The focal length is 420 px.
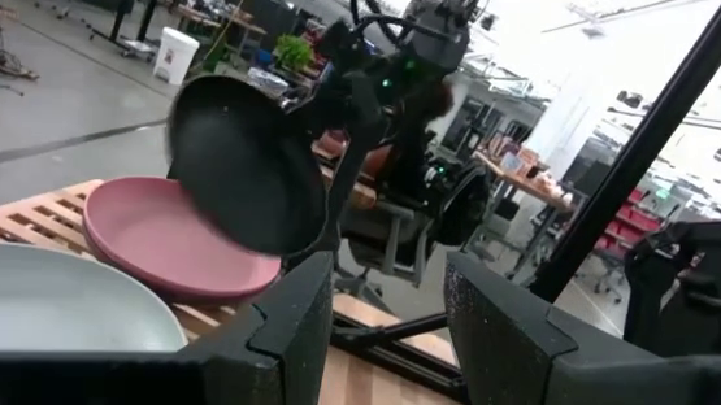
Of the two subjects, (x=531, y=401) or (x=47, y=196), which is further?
(x=47, y=196)

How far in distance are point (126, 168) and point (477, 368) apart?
332.7 cm

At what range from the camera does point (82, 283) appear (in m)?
0.308

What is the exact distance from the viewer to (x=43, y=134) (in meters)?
2.834

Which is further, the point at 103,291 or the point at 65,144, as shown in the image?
the point at 65,144

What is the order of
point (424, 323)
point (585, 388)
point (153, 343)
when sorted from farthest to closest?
1. point (424, 323)
2. point (153, 343)
3. point (585, 388)

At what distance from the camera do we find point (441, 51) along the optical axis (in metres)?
0.439

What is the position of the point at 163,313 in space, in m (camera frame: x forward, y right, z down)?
(0.305, -0.144, 0.081)

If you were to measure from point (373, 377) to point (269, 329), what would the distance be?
0.686m

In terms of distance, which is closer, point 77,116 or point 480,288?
point 480,288

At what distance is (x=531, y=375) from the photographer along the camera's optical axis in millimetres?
65

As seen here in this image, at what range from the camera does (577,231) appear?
2.112ft

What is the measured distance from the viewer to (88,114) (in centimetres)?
345.7

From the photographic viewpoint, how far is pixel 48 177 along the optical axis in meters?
2.420

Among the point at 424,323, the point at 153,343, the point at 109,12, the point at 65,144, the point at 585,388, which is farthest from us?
the point at 109,12

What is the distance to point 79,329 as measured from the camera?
0.928 feet

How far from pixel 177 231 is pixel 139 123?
3.872 meters

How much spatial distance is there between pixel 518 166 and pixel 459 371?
4204 millimetres

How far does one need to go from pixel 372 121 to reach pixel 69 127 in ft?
11.421

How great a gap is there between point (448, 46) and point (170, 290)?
359mm

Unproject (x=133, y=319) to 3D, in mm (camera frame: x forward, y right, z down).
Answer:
(304, -166, 86)

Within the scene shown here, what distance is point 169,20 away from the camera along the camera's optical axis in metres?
5.475

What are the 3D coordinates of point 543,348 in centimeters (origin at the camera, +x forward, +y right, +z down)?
(6.2, 2.7, 2.1)
